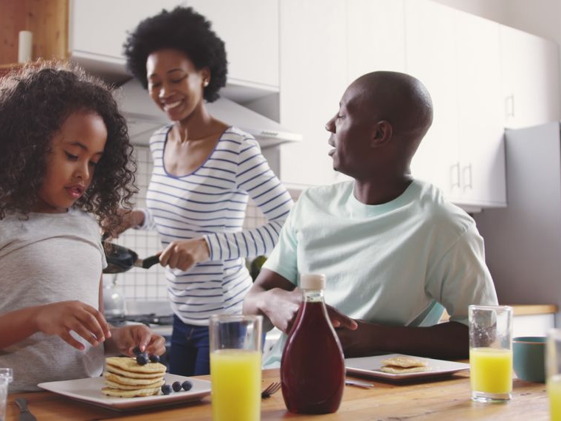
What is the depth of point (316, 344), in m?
0.856
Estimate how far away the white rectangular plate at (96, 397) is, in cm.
93.8
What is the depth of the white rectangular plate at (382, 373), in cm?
115.0
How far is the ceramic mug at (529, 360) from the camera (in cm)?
110.4
